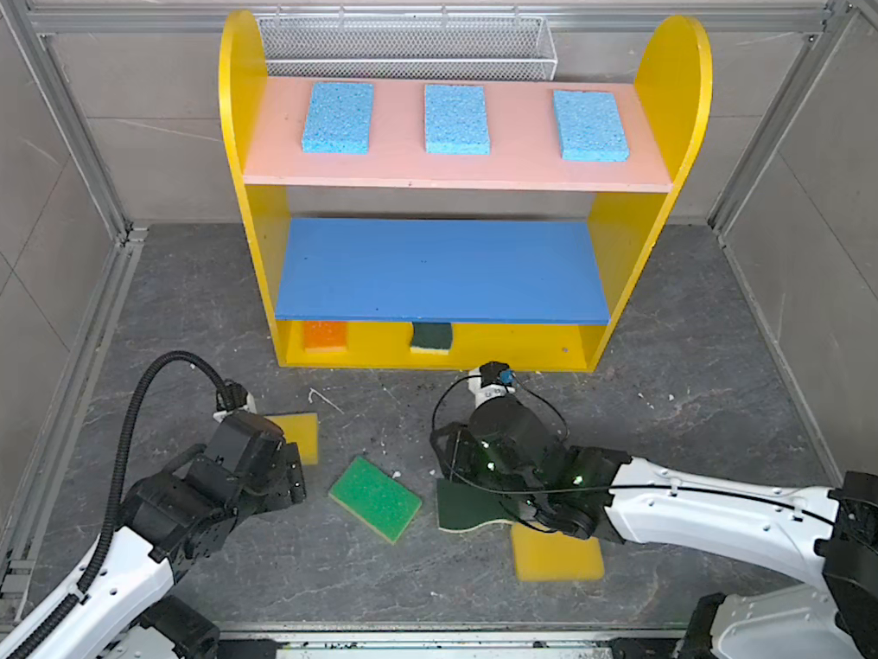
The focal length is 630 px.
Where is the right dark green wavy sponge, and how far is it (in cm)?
(426, 334), 102.9 cm
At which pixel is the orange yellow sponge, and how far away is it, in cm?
(321, 335), 104.3 cm
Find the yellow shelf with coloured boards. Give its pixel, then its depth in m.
(516, 217), 1.265 m
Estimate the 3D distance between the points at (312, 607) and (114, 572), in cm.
37.3
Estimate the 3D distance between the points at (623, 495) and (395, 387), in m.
0.481
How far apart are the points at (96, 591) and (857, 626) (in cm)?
55.9
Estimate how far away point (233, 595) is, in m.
0.813
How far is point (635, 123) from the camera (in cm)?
77.9
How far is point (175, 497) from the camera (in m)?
0.554
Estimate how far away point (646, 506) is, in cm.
55.6
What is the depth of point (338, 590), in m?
0.816
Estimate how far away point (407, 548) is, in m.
0.849
